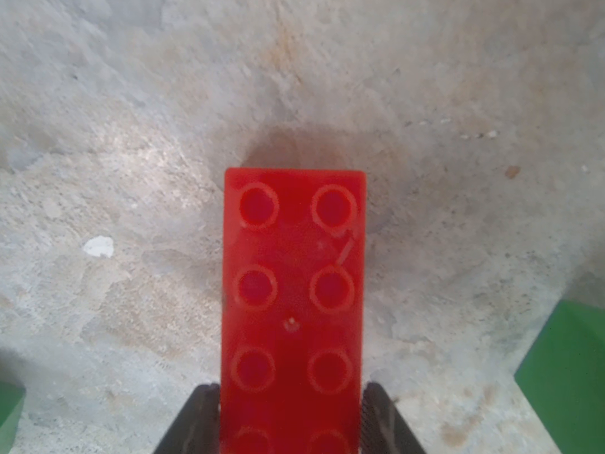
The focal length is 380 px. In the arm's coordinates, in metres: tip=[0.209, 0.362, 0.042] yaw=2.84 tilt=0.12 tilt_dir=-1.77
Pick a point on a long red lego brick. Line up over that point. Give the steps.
Long red lego brick: pixel (291, 294)
Where the gripper would land: (290, 399)
Gap right in the image ~ -0.001 m
Gap up in the image ~ 0.029 m
Image right, in the arm's axes = (cos(yaw), sin(yaw)) = (cos(2.84), sin(2.84)) = (-0.955, 0.297)
Image up, in the arm's axes = (-sin(yaw), cos(yaw)) = (-0.297, -0.955)
Move = gap right * image right + gap up * image up = -0.001 * (-0.955, 0.297) + 0.029 * (-0.297, -0.955) = (-0.008, -0.028) m
New position = tip + move = (0.209, 0.362) + (-0.008, -0.028) = (0.201, 0.334) m
Distance to move = sqrt((-0.008)**2 + (-0.028)**2) = 0.029 m
Lined up before the move (within 0.02 m)? 0.029 >= 0.02, so no
